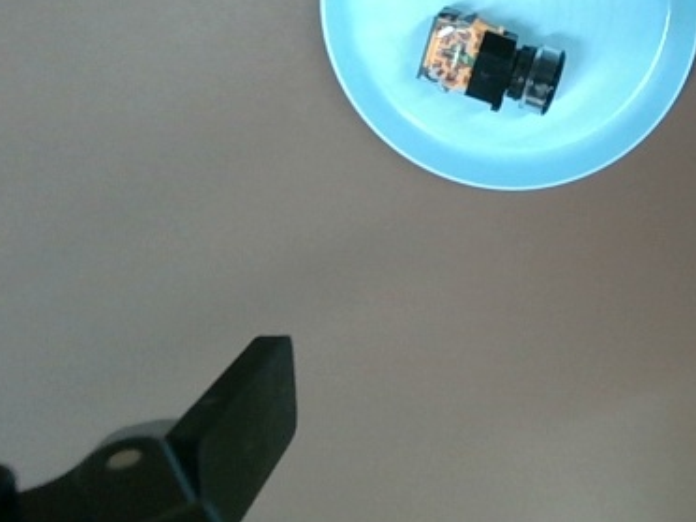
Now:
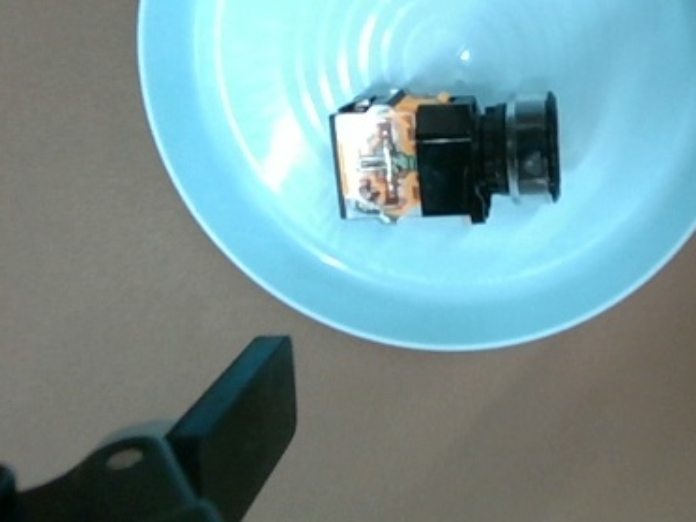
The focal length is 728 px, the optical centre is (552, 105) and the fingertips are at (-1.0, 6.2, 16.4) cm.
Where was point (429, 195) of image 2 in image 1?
[473, 84]
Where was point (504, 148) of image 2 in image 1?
[526, 74]
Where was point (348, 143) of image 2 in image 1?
[437, 36]
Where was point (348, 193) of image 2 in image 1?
[426, 64]
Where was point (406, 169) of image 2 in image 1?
[466, 64]
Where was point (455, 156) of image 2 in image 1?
[497, 67]
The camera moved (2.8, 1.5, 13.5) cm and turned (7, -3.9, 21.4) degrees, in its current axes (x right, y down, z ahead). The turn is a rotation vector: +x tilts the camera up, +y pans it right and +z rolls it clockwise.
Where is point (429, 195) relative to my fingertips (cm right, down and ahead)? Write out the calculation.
Same point in image 1: (473, 84)
Lens distortion: small
Without the rotation = (473, 84) rotated by (-7, 3.9, -21.4) degrees = (536, 192)
Shift in x = 536 − 429 = 107 px
Pixels from centre = 536 − 552 = -16 px
Depth = (focal length × move right − pixels from centre × move ahead) / shift = (728 × 2.8 − (-16) × 13.5) / 107 = (2038.4 − (-216)) / 107 = 2254.4 / 107 = 21.1 cm
Right of the camera = (x − centre x) × depth / focal length = (429 − 552) × 21.1 / 728 = -3.6 cm
Down from the camera = (y − centre y) × depth / focal length = (195 − 105) × 21.1 / 728 = 2.6 cm
Offset = (right, down, depth) − fingertips = (-3.6, 2.6, 21.1) − (-1.0, 6.2, 16.4) = (-2.6, -3.6, 4.7) cm
If I closed now, would that point be between the fingertips? no
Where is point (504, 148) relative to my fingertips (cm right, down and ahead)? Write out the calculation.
Same point in image 1: (526, 74)
Lens distortion: small
Without the rotation = (526, 74) rotated by (-7, 3.9, -21.4) degrees = (581, 164)
Shift in x = 581 − 504 = 77 px
Pixels from centre = 581 − 552 = 29 px
Depth = (focal length × move right − pixels from centre × move ahead) / shift = (728 × 2.8 − 29 × 13.5) / 77 = (2038.4 − 391.5) / 77 = 1646.9 / 77 = 21.4 cm
Right of the camera = (x − centre x) × depth / focal length = (504 − 552) × 21.4 / 728 = -1.4 cm
Down from the camera = (y − centre y) × depth / focal length = (148 − 105) × 21.4 / 728 = 1.3 cm
Offset = (right, down, depth) − fingertips = (-1.4, 1.3, 21.4) − (-1.0, 6.2, 16.4) = (-0.4, -4.9, 5.0) cm
If I closed now, would that point be between the fingertips? no
